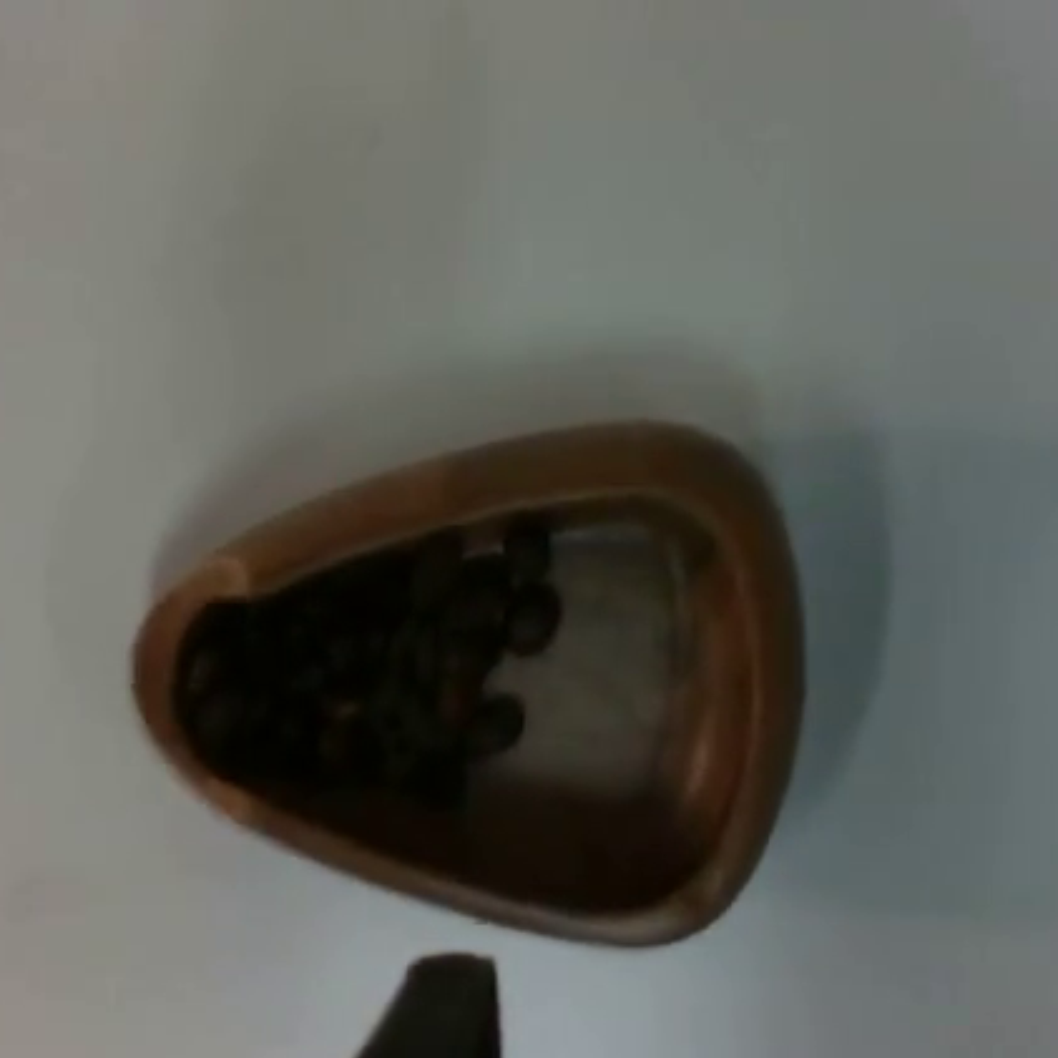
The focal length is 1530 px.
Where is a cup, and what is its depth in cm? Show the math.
Location: (732, 682)
Edge pixels: (134, 684), (802, 684)
Apparent span = 802 - 134 = 668 px
Actual span: about 9.6 cm
Depth = focal length * actual span / apparent span = 1530 * 9.6 / 668 = 22.0 cm
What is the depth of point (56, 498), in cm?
23.3
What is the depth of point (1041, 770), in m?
0.24
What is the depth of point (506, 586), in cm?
22.9
